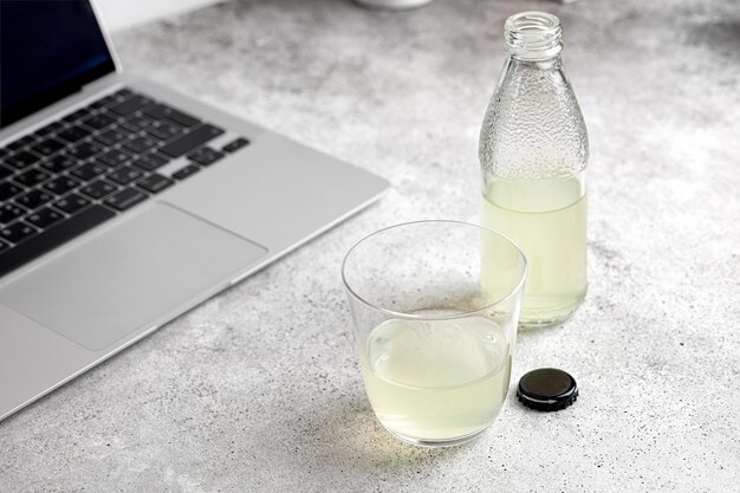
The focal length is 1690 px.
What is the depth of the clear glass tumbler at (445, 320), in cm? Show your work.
Edges: (433, 220), (433, 446)
Physical size ≈ 11.0 cm
Size in pixels = 446 - 220 = 226 px
Depth = focal length · physical size / size in pixels = 1690 · 11.0 / 226 = 82.3 cm
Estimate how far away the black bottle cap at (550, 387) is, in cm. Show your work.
Edges: (516, 390), (578, 390)
Physical size ≈ 3.2 cm
Size in pixels = 578 - 516 = 62 px
Depth = focal length · physical size / size in pixels = 1690 · 3.2 / 62 = 87.2 cm
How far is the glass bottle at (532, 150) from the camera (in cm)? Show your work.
Edges: (532, 11), (532, 326)
Physical size ≈ 16.5 cm
Size in pixels = 326 - 11 = 315 px
Depth = focal length · physical size / size in pixels = 1690 · 16.5 / 315 = 88.5 cm
